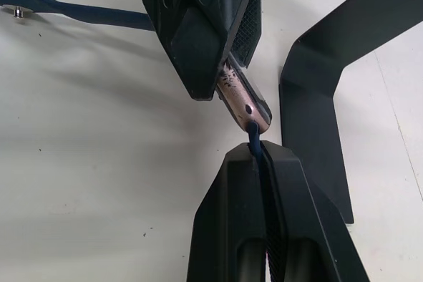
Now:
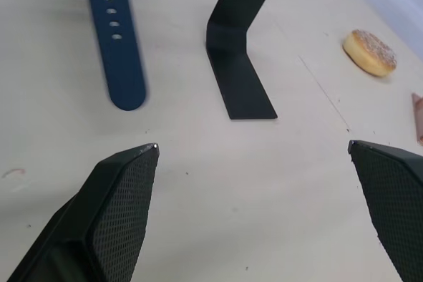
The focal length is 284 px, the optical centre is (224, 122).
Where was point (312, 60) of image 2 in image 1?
[408, 122]
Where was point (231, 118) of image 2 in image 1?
hidden
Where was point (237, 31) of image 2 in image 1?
[332, 62]
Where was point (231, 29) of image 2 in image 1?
[324, 58]
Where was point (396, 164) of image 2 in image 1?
on the gripper
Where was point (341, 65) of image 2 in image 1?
out of view
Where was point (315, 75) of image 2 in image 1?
[408, 148]
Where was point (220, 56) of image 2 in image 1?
[296, 97]
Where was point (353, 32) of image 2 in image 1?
out of view
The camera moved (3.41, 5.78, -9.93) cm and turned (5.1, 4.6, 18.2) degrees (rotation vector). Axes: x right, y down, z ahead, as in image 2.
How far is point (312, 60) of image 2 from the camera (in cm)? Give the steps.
Match in image 1: (408, 122)
Lens distortion: small
Without the rotation = (408, 122) rotated by (-5.1, -4.6, -18.2) degrees = (372, 95)
Disparity in x = 372 − 312 = 60 px
Pixels from centre = 372 − 224 = 148 px
Depth = (focal length × move right − pixels from centre × move ahead) / disparity = (284 × 3.41 − 148 × (-9.93)) / 60 = (968.44 − (-1469.64)) / 60 = 2438.08 / 60 = 40.6 cm
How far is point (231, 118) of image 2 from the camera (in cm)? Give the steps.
Match in image 1: hidden, so can't triangulate
Depth by eye ≈ 25.6 cm
